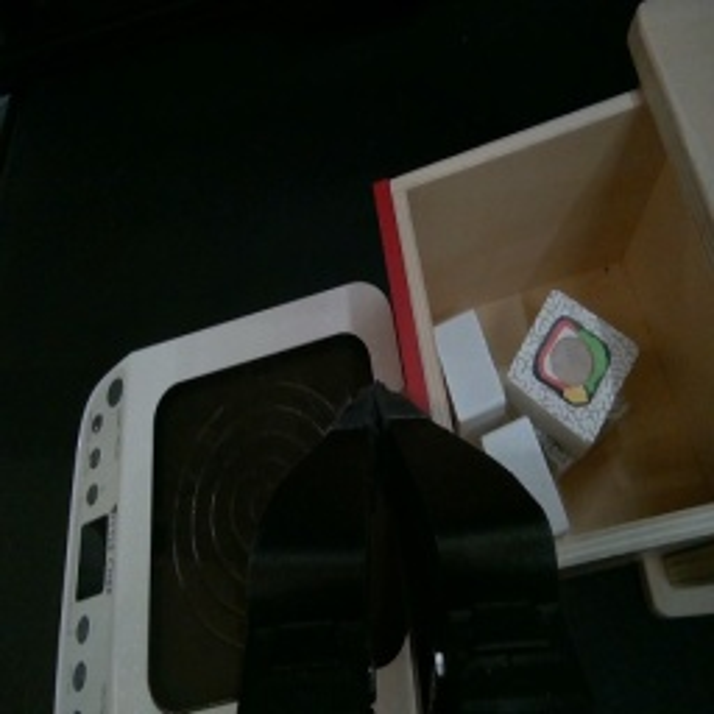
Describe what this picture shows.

A black gripper points toward a white toy-like stove with a dark top, next to an open wooden box holding a patterned cube and white blocks, all on a black surface.

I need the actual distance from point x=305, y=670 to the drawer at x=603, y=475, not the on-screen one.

0.179 m.

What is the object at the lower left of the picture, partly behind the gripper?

A white cooktop, possibly a toy

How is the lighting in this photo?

Dim, with a very dark background

